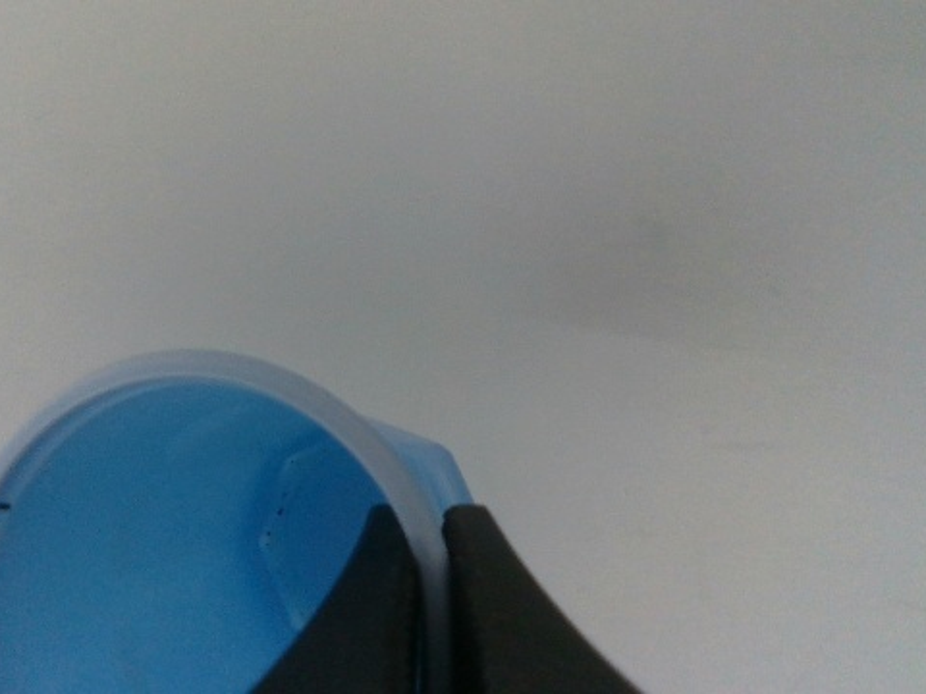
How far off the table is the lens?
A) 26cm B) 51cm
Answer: A
